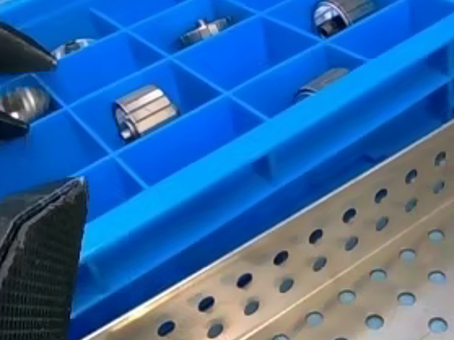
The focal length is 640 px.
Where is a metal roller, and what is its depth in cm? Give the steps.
Position in the image: (144, 111)
Edges: (117, 123), (168, 98)
Size in pixels = √((168 - 117)² + (123 - 98)²) = 57 px
Actual size ≈ 2.5 cm
Depth = focal length · actual size / size in pixels = 640 · 2.5 / 57 = 28.1 cm
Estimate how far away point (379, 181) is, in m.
0.220
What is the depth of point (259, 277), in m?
0.211
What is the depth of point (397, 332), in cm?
21.0
